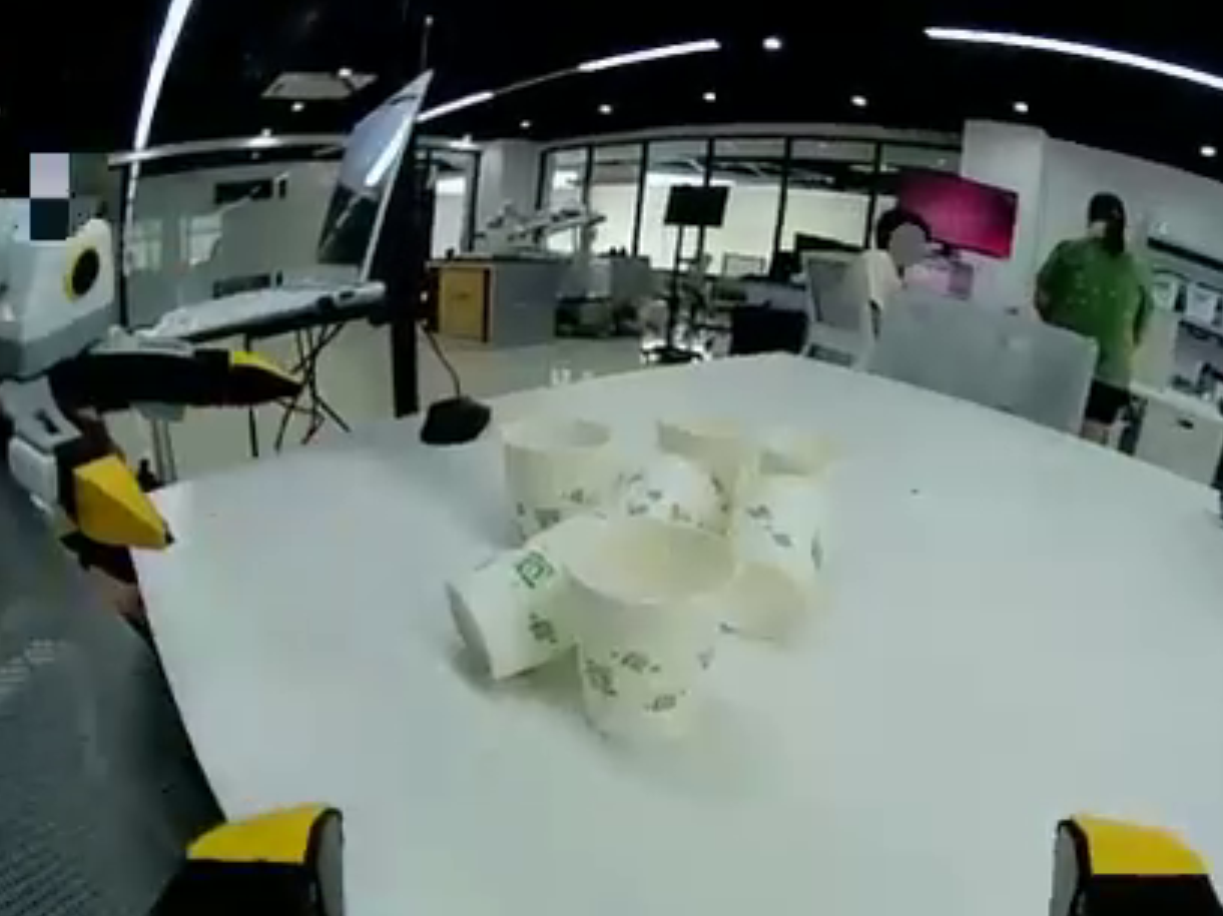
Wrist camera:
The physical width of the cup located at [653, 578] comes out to 5.7 cm.
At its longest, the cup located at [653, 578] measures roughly 9.9 cm.
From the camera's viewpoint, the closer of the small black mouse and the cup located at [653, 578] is the cup.
